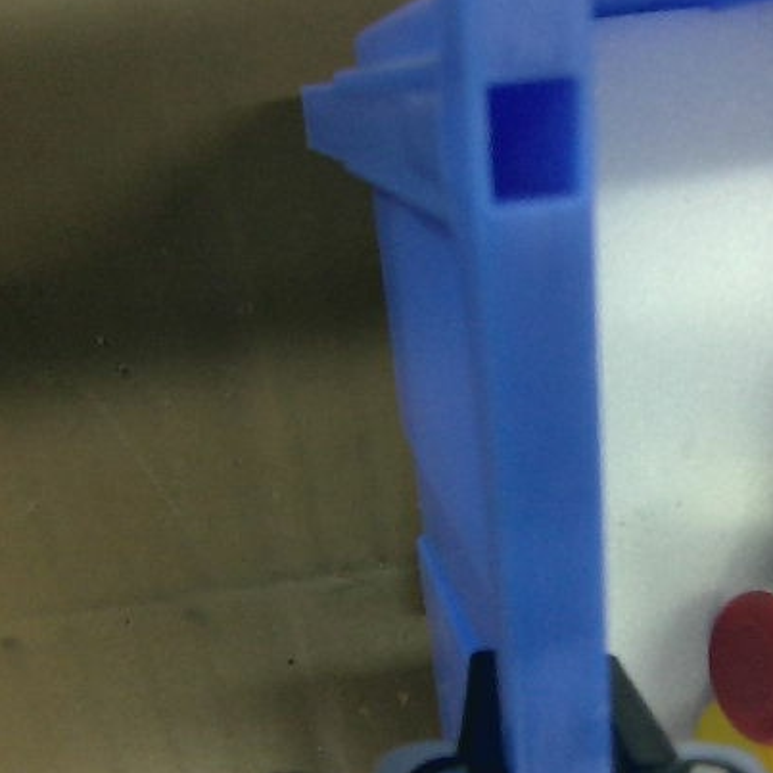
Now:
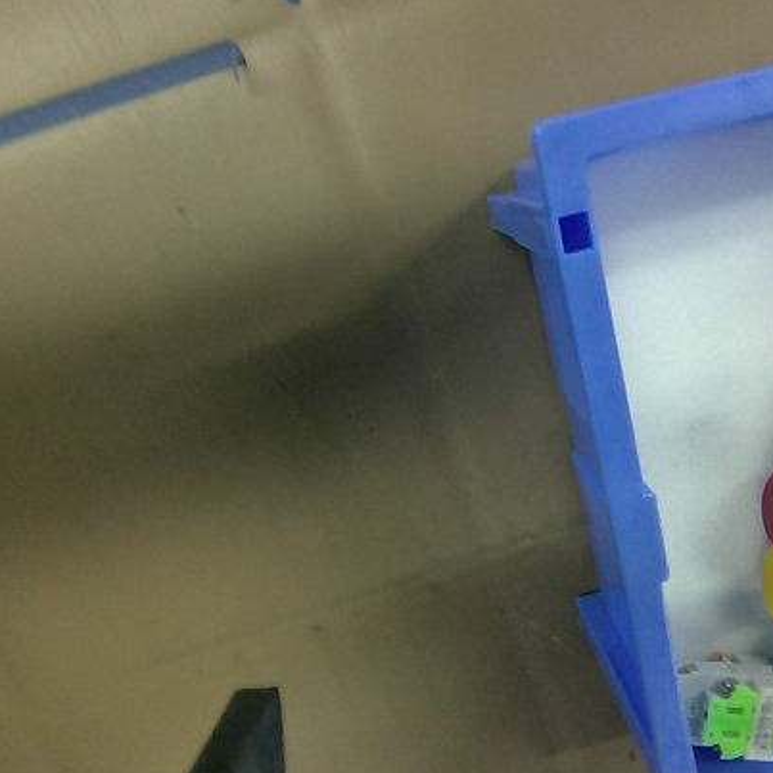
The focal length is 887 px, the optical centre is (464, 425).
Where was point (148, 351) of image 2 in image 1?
out of view
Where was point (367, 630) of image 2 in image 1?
[87, 656]
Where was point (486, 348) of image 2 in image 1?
[327, 281]
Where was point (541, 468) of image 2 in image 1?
[383, 477]
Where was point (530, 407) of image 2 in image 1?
[381, 385]
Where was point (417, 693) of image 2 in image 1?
[151, 751]
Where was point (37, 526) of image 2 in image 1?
out of view
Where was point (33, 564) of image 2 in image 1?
out of view
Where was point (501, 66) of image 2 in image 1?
out of view
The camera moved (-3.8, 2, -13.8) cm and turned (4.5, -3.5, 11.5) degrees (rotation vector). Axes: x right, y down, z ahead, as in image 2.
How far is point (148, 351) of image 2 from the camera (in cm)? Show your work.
Same point in image 1: out of view, so can't triangulate
Depth ≈ 38.0 cm
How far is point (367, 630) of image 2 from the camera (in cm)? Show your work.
Same point in image 1: (87, 656)
Lens distortion: small
With the camera's turn undone = (87, 656) rotated by (-4.5, 3.5, -11.5) degrees = (200, 792)
Shift in x = 200 − 367 = -167 px
Pixels from centre = 200 − 464 = -264 px
Depth = (focal length × move right − pixels from centre × move ahead) ÷ shift = (887 × (-3.8) − (-264) × (-13.8)) ÷ (-167) = (-3370.6 − 3643.2) ÷ (-167) = -7013.8 ÷ (-167) = 42.0 cm
